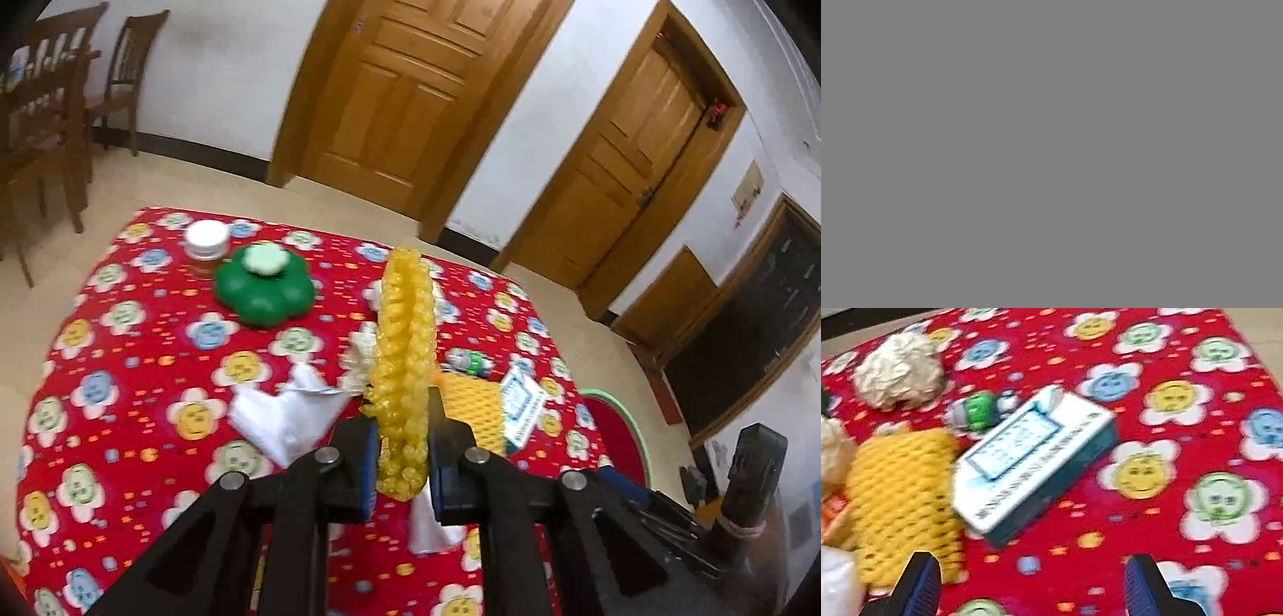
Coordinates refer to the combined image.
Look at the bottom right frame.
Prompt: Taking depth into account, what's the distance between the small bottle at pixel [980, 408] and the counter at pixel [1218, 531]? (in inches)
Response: 6.1 in

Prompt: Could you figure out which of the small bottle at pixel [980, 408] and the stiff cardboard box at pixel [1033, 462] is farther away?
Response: the small bottle

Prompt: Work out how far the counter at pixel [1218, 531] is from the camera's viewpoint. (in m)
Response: 0.172 m

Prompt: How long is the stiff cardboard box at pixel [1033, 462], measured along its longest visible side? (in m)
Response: 0.090 m

